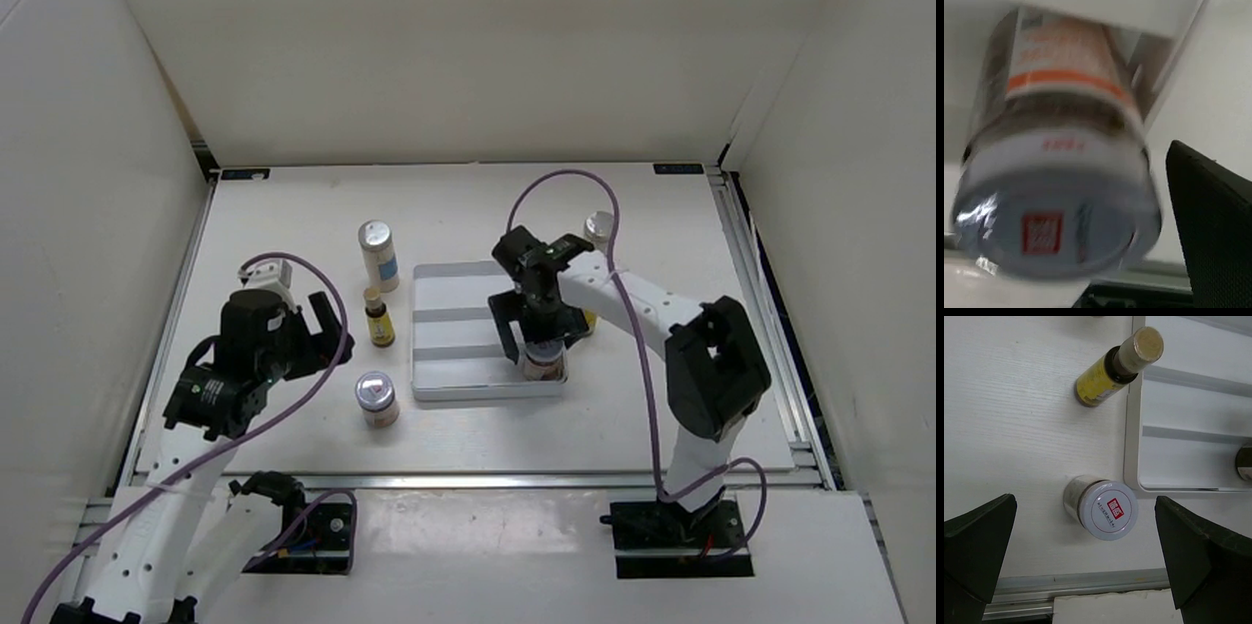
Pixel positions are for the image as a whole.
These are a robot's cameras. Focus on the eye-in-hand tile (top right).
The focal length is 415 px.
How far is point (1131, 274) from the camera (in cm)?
36.2
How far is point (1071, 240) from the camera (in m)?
0.121
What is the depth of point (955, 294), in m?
0.359
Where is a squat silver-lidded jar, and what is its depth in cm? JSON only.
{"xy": [1058, 150], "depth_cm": 10.4}
